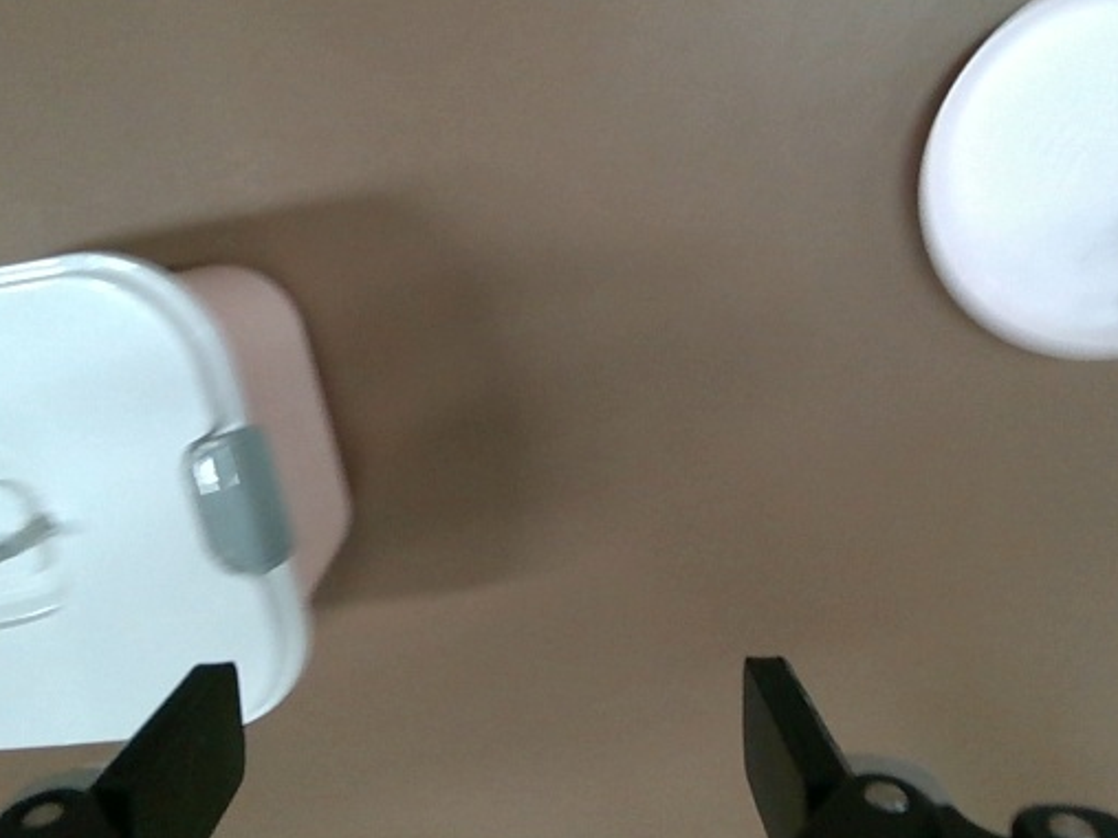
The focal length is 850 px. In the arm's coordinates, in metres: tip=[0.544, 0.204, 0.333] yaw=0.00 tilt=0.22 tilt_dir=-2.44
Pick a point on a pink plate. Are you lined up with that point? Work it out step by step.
Pink plate: pixel (1070, 166)
Spot straight below the gripper: (625, 319)
Error right in the image: about 0.226 m
Error up in the image: about 0.085 m
Image right, in the arm's axes = (cos(yaw), sin(yaw)) = (cos(0.00), sin(0.00)) = (1.000, 0.000)
Image up, in the arm's axes = (-sin(yaw), cos(yaw)) = (0.000, 1.000)
Move = error right * image right + error up * image up = 0.226 * (1.000, 0.000) + 0.085 * (0.000, 1.000) = (0.226, 0.085) m
Goal = tip + move = (0.544, 0.204) + (0.226, 0.085) = (0.770, 0.289) m
Length of the move = sqrt(0.226^2 + 0.085^2) = 0.241 m
Lined up (within 0.02 m)? 0.241 >= 0.02, so no
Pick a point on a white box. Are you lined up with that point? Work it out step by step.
White box: pixel (38, 495)
Spot straight below the gripper: (625, 319)
Error right in the image: about -0.259 m
Error up in the image: about -0.057 m
Image right, in the arm's axes = (cos(yaw), sin(yaw)) = (cos(0.00), sin(0.00)) = (1.000, 0.000)
Image up, in the arm's axes = (-sin(yaw), cos(yaw)) = (0.000, 1.000)
Move = error right * image right + error up * image up = -0.259 * (1.000, 0.000) + (-0.057) * (0.000, 1.000) = (-0.259, -0.057) m
Goal = tip + move = (0.544, 0.204) + (-0.259, -0.057) = (0.285, 0.147) m
Length of the move = sqrt((-0.259)^2 + (-0.057)^2) = 0.265 m
Lined up (within 0.02 m)? 0.265 >= 0.02, so no
